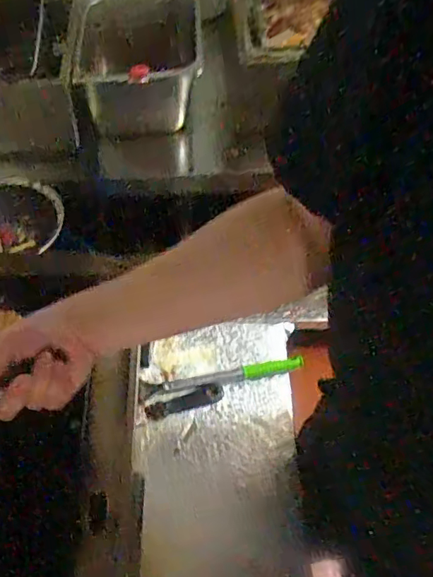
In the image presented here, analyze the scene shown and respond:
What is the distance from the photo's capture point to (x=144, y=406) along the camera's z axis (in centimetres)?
77.2

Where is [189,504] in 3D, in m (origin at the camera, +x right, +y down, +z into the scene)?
(-0.033, 0.325, 0.690)

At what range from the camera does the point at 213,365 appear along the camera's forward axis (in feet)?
2.818

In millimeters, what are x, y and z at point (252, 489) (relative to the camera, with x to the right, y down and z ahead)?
(59, 305, 716)

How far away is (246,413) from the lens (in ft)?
2.609

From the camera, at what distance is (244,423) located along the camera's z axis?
0.785 metres

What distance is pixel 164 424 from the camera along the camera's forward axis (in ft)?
2.504

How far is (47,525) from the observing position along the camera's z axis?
569 millimetres

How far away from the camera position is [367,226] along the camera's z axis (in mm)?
504

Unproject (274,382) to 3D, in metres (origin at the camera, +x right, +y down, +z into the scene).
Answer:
(0.095, 0.161, 0.826)

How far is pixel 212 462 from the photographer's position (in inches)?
29.05

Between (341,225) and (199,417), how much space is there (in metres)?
0.406

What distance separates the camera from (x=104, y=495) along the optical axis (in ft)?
2.002
